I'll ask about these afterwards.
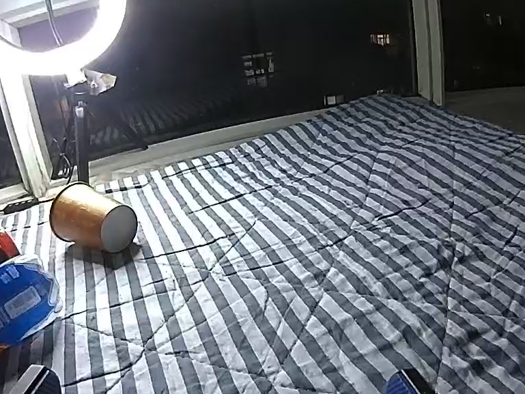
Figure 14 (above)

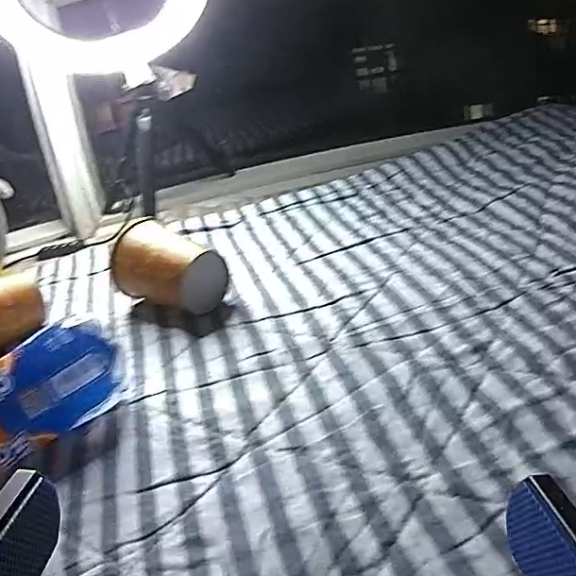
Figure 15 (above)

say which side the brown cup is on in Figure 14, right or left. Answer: left
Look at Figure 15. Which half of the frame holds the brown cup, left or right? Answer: left
